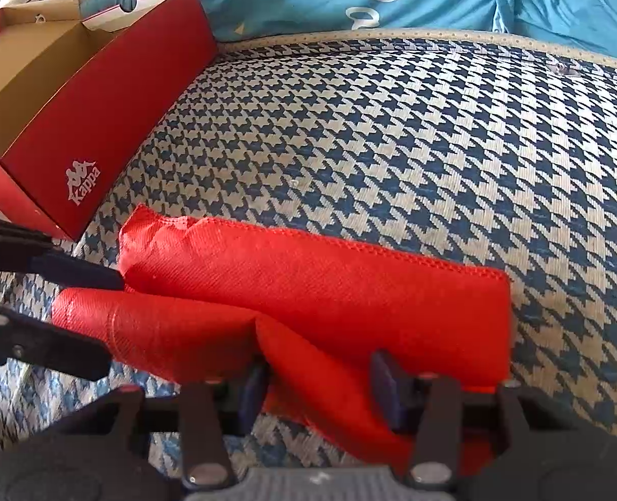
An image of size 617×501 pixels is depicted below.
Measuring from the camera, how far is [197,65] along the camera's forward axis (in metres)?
0.431

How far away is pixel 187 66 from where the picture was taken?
0.414 meters

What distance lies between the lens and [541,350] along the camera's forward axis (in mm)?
154

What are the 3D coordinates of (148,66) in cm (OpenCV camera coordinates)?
(-17.4, -20.3, 35.1)

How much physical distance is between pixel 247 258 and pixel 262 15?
37.9 cm

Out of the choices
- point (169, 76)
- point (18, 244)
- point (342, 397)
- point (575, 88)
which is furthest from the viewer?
point (169, 76)

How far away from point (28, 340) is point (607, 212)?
1.004 ft

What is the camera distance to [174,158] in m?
0.334

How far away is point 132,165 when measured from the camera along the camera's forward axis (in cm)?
33.2

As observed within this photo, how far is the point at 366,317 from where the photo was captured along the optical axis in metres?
0.149

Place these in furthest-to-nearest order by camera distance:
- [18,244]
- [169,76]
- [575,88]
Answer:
[169,76]
[575,88]
[18,244]

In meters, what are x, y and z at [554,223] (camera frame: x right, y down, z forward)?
(0.146, -0.018, 0.191)

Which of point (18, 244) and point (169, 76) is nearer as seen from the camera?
point (18, 244)

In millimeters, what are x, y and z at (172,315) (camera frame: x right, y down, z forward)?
(-56, 26, 147)

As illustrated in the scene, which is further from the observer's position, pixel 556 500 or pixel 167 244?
pixel 167 244

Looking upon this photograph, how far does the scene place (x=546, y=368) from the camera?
14.7 cm

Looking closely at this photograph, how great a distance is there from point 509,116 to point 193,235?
0.241 m

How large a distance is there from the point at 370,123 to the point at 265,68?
0.188 meters

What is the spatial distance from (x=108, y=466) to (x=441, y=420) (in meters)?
0.068

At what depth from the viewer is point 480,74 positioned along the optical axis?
0.289 meters

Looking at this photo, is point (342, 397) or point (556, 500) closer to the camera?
point (556, 500)

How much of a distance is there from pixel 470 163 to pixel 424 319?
0.460ft

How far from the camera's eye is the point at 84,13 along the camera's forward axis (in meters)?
0.445
